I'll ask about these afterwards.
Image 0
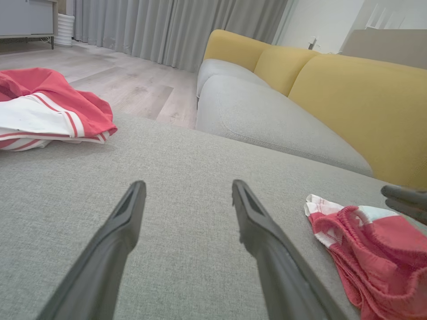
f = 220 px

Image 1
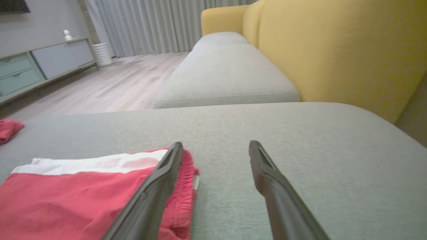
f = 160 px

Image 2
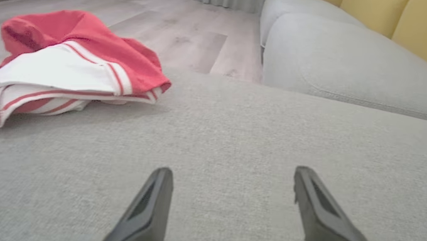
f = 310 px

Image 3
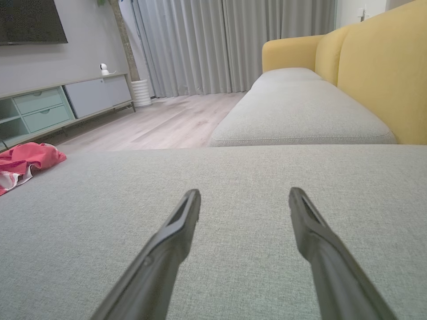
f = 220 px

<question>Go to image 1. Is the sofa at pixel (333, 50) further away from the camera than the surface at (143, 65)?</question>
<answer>No</answer>
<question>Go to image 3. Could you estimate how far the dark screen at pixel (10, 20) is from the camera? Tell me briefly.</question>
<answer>Looks like 2.054 metres.</answer>
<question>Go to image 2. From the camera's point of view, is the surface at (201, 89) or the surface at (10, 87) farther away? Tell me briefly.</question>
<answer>The surface at (201, 89), by depth.</answer>
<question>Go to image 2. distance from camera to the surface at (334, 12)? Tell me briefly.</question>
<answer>About 1.857 metres from the camera.</answer>
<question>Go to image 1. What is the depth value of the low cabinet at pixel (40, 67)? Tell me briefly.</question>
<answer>1.730 metres, roughly.</answer>
